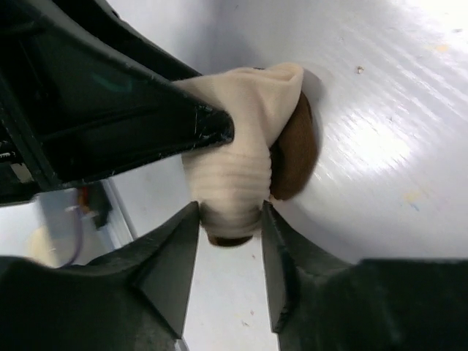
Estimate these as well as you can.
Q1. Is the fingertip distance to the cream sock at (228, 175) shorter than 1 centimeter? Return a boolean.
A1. False

